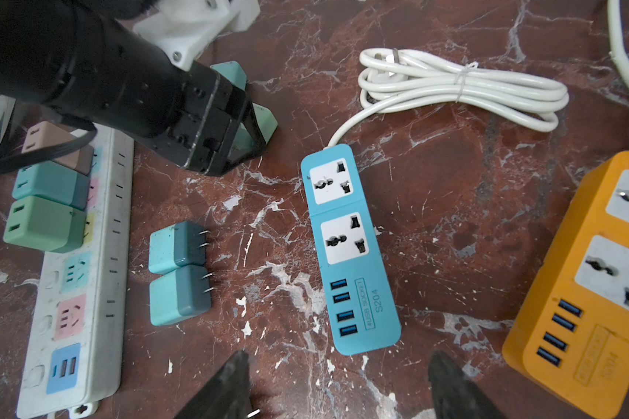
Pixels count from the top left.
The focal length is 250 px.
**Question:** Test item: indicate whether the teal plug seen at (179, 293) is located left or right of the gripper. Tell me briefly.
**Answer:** The teal plug seen at (179, 293)? left.

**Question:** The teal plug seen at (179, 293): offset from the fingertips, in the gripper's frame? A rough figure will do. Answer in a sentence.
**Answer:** You'd move 143 mm left, 67 mm down and 110 mm forward.

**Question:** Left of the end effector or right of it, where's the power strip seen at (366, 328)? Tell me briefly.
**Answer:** Right for the power strip seen at (366, 328).

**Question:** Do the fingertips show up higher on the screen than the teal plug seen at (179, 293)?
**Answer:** No.

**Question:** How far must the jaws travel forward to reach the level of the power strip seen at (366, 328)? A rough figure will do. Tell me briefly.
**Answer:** 65 mm in the pointing direction.

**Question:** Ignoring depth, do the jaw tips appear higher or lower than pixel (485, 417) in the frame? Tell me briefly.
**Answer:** The jaw tips are higher in the frame.

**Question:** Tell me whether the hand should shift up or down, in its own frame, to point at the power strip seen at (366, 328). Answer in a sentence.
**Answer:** Shift down.

